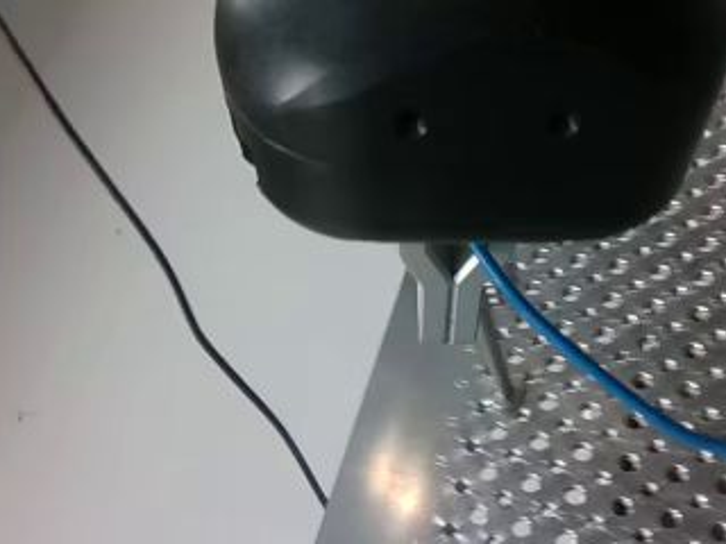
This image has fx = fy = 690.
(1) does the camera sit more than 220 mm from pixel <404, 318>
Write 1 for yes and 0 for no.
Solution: 1
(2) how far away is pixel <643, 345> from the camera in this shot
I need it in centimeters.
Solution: 33.1 cm
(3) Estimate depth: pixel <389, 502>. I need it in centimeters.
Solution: 32.6 cm
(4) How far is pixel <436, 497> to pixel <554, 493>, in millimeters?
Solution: 54 mm
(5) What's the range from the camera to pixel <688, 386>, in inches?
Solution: 12.3 in
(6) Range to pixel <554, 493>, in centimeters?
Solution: 30.5 cm
